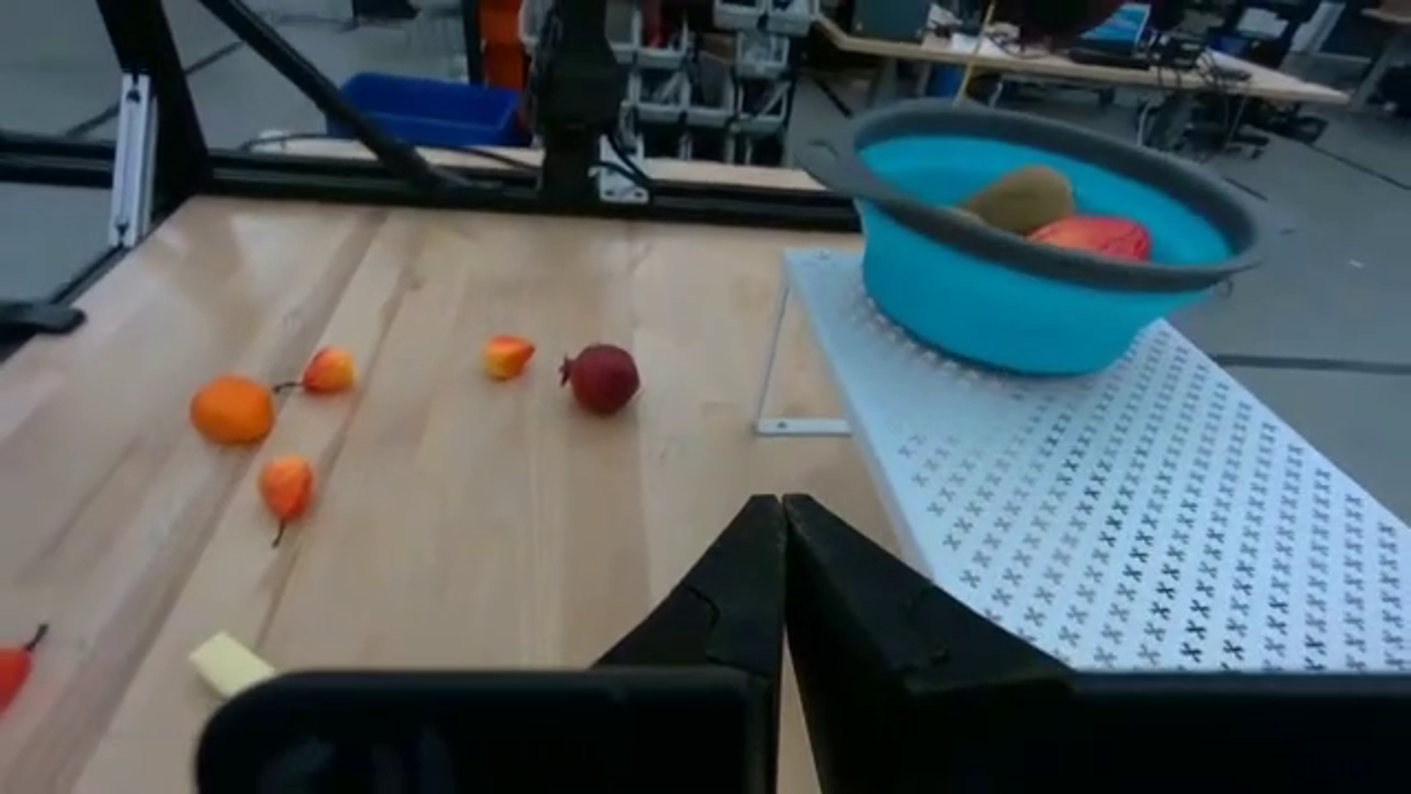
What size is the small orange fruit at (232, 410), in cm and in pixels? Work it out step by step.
True size ≈ 4.2 cm
Opposite edges: (232, 376), (232, 444)
Size in the image = 444 - 376 = 68 px
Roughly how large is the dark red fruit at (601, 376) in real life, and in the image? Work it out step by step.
True size ≈ 4.8 cm
Opposite edges: (583, 349), (622, 407)
Size in the image = sqrt((622 - 583)^2 + (407 - 349)^2) = 70 px
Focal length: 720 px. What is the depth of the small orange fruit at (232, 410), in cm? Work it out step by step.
Distance from the camera = focal length * true size / size in the image = 720 * 4.2 / 68 = 44.5 cm
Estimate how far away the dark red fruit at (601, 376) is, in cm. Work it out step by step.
Distance from the camera = focal length * true size / size in the image = 720 * 4.8 / 70 = 49.4 cm
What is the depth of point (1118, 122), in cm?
416.8
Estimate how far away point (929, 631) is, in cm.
6.3
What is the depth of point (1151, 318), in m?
0.31
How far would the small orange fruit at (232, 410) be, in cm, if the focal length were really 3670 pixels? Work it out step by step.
Distance from the camera = focal length * true size / size in the image = 3670 * 4.2 / 68 = 226.7 cm
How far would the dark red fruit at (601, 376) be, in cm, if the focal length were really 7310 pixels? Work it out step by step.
Distance from the camera = focal length * true size / size in the image = 7310 * 4.8 / 70 = 501.3 cm
